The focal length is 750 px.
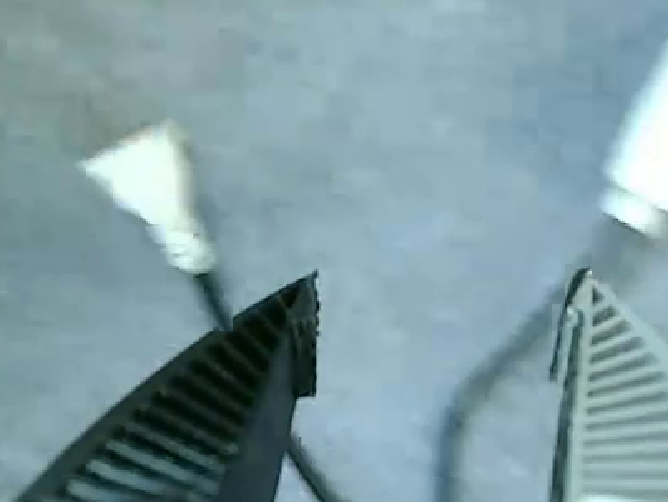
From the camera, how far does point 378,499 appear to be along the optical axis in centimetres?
22.0

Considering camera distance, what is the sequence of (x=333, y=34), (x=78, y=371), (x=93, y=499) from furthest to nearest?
1. (x=78, y=371)
2. (x=333, y=34)
3. (x=93, y=499)

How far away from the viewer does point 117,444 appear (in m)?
0.092

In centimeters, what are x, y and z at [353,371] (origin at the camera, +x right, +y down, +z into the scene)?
(0.5, 3.2, 20.4)

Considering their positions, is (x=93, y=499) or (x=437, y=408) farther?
(x=437, y=408)

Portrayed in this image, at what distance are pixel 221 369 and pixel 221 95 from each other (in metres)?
0.092

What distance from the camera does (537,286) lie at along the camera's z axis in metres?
0.186

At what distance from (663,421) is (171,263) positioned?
137mm

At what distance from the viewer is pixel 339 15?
0.549 feet

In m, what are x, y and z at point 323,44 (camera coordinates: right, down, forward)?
(-0.003, -0.048, 0.170)

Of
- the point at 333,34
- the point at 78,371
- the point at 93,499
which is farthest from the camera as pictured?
the point at 78,371

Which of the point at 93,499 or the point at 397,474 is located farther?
the point at 397,474

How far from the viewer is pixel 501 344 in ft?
0.638

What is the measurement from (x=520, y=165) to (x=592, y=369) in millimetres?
83

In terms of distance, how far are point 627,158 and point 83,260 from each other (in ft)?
0.460

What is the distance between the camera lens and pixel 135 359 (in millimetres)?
214

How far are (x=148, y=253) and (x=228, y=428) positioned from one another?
111mm

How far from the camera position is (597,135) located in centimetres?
16.9

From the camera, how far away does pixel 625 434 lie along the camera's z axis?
90mm

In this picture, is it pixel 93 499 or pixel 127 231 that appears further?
pixel 127 231

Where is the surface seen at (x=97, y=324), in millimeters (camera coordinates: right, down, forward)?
(-65, 20, 211)

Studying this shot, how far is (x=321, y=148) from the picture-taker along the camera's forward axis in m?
0.181

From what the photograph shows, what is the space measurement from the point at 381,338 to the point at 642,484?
118mm
